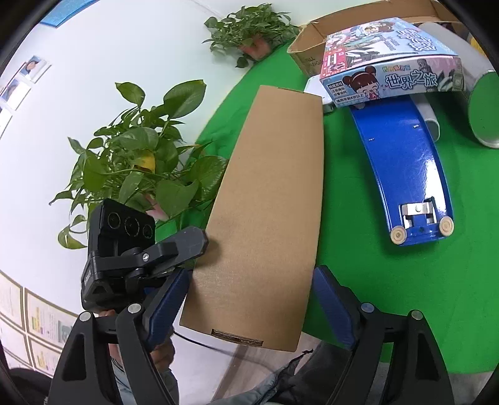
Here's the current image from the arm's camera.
Operator: What distance separates the blue curved toy at [402, 162] from the plain cardboard box at [265, 212]?
Robot: The distance is about 0.110 m.
Operator: width of the plain cardboard box?
Robot: Just about 0.077 m.
Operator: Range to the blue curved toy?
Robot: Close to 0.102 m.
Operator: How far from the camera would you say the plain cardboard box is?
Robot: That's 0.133 m.
